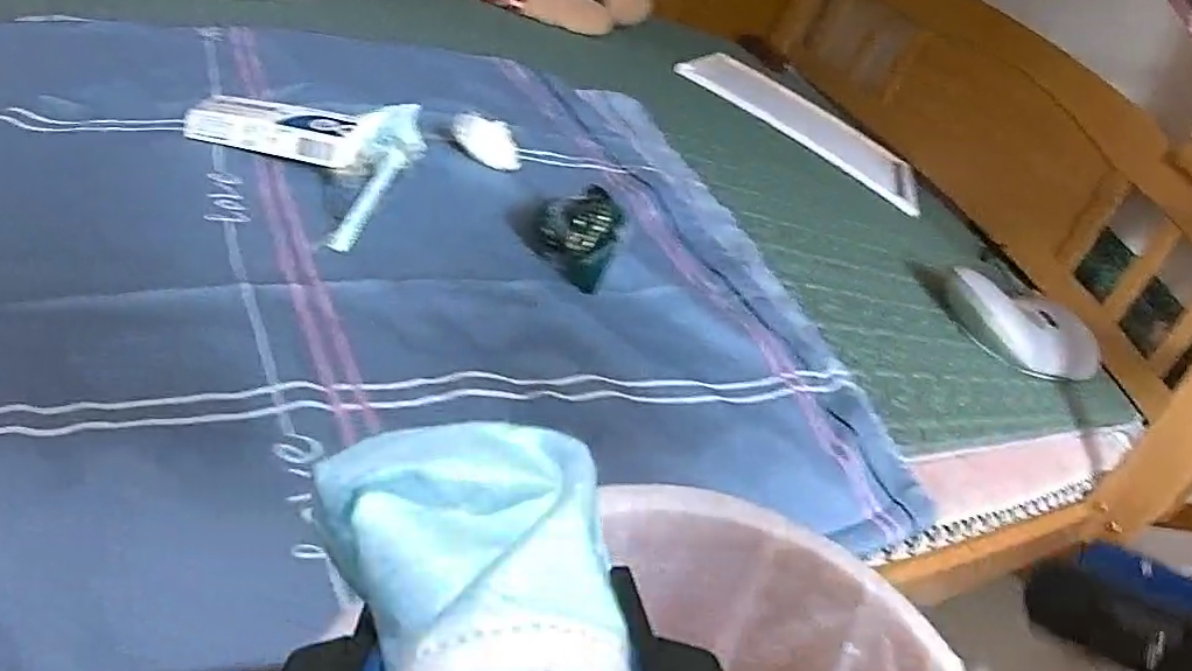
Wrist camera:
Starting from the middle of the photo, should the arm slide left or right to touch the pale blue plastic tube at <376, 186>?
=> left
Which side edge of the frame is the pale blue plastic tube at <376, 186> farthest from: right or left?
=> right
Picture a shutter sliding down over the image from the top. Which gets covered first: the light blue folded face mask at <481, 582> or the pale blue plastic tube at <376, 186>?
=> the pale blue plastic tube
